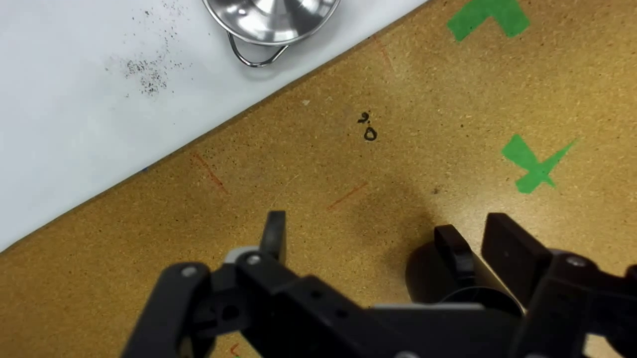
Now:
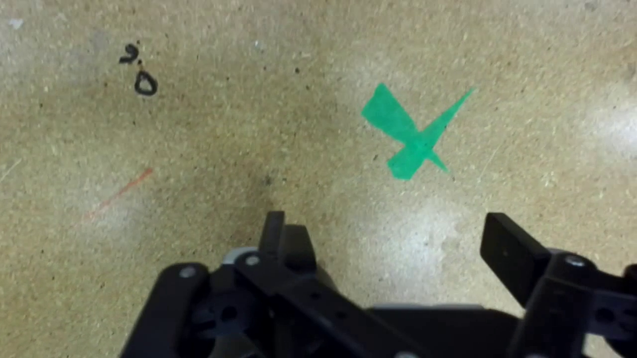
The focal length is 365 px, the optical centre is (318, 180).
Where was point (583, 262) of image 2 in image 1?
on the gripper
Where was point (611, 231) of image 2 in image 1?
out of view
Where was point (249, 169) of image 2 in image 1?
[424, 184]
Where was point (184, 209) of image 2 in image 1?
[382, 206]
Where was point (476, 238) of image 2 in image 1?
[574, 234]
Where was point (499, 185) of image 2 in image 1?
[594, 199]
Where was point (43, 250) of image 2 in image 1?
[301, 225]
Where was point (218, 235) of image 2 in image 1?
[401, 222]
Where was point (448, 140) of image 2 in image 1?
[560, 169]
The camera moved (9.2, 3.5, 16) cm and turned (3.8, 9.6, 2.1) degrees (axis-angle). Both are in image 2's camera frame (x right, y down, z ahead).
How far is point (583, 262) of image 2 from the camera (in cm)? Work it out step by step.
Same point in image 1: it moves with the camera, so can't triangulate
Estimated depth: about 11.6 cm
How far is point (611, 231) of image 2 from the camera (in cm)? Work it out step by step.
Same point in image 1: out of view, so can't triangulate
Estimated depth: about 28.9 cm
